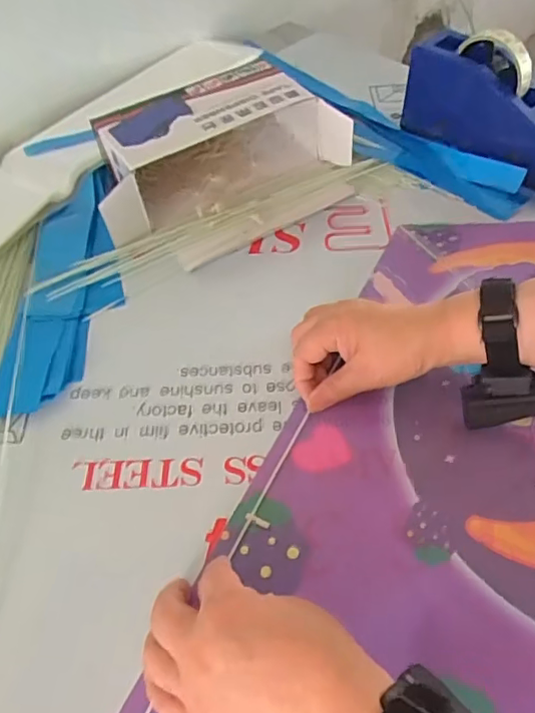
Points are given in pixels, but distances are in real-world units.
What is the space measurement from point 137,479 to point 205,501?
0.180ft

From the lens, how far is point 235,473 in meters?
0.42

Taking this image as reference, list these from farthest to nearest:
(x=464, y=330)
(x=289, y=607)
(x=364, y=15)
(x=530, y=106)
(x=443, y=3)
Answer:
(x=443, y=3) > (x=364, y=15) > (x=530, y=106) > (x=464, y=330) > (x=289, y=607)

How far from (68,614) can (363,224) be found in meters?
0.43

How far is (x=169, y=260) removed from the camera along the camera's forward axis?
564 mm

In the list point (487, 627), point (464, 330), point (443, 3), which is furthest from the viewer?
point (443, 3)

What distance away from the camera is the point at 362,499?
39.9 centimetres

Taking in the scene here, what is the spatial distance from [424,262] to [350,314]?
156mm

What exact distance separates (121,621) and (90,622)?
0.066 ft

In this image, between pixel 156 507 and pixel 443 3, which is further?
pixel 443 3

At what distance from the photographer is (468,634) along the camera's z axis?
34.1cm

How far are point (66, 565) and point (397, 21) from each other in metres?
1.11

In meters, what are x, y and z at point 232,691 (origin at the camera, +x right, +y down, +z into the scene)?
(-0.016, 0.160, 0.271)

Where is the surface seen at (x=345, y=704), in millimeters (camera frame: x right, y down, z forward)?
(35, 158, 254)

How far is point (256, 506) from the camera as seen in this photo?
1.309 feet

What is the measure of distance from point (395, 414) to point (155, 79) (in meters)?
0.58

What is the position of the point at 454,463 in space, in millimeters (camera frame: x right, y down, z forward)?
(138, 79, 408)

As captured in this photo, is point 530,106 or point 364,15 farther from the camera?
point 364,15

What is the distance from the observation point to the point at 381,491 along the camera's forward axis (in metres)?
0.40

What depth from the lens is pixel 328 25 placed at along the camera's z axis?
3.414 ft

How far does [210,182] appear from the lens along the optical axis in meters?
0.62

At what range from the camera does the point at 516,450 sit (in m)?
0.41

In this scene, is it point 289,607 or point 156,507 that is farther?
point 156,507
